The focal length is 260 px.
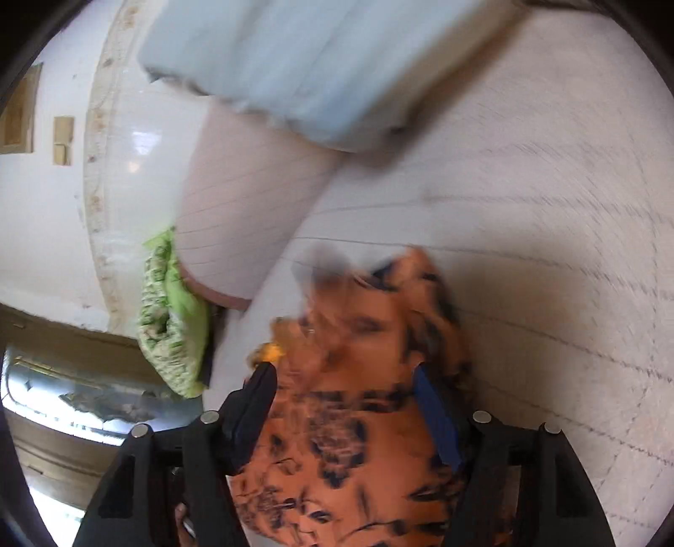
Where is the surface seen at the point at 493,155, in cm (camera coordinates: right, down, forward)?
(9.0, -8.3, 11.9)

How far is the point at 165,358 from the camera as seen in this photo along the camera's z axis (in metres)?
0.540

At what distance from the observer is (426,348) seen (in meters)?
0.124

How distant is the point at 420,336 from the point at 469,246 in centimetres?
5.7

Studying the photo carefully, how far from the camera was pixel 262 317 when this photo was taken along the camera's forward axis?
1.234 feet

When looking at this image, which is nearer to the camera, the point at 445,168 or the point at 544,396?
the point at 544,396

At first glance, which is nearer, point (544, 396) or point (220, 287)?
point (544, 396)

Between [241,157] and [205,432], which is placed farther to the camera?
[241,157]

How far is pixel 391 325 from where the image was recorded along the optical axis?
136 millimetres

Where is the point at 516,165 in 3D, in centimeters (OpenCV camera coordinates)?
(9.7, -7.1, 10.6)

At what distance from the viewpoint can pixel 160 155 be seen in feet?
1.525

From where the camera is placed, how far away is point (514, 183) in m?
0.108

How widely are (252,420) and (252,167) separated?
0.323 m

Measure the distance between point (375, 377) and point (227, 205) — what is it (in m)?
0.343

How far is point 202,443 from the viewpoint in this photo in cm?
6.0

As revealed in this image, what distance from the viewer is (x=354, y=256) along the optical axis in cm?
21.5

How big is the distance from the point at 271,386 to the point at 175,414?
1293 mm
